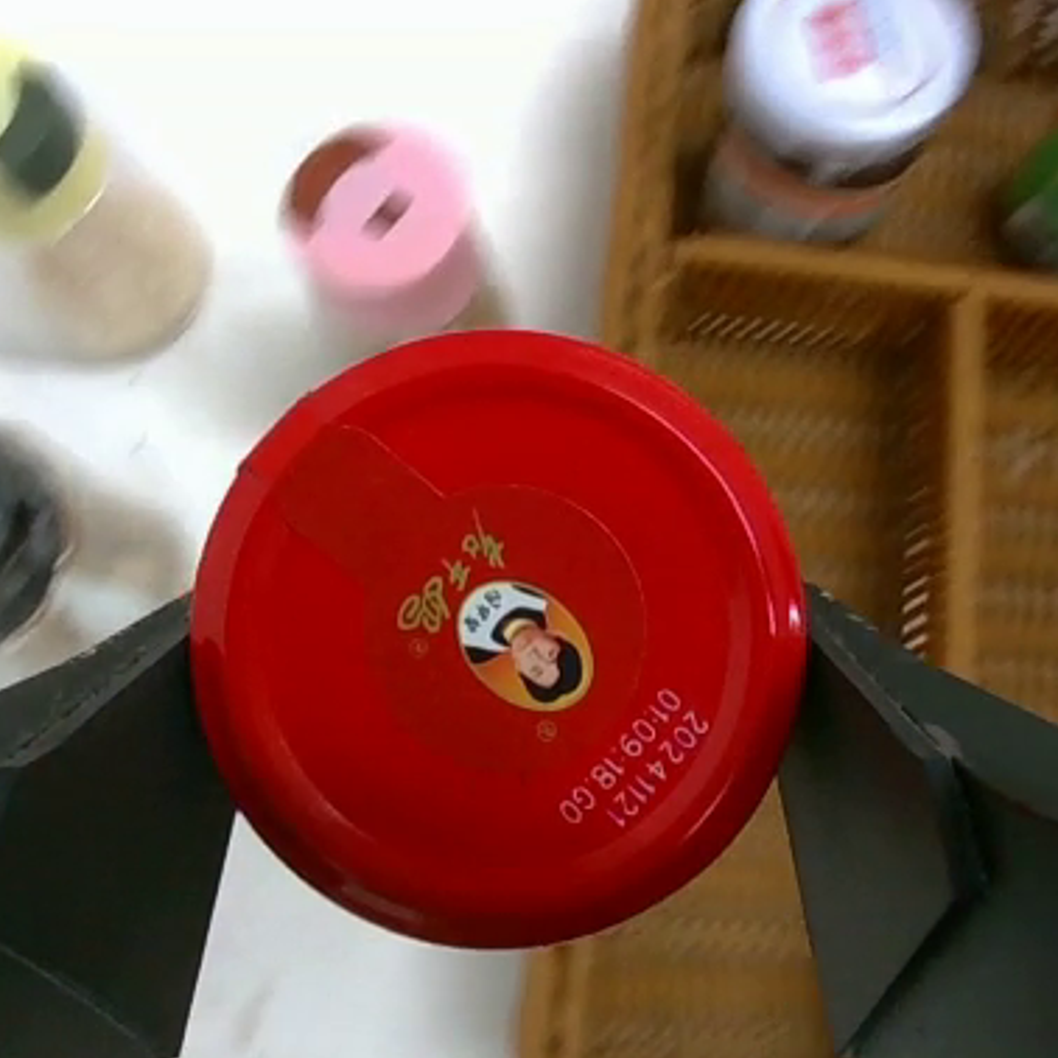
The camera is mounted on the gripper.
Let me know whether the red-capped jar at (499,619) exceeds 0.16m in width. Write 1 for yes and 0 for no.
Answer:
0
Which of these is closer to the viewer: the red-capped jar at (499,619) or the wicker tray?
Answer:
the red-capped jar
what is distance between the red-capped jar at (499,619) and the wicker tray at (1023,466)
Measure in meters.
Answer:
0.291m
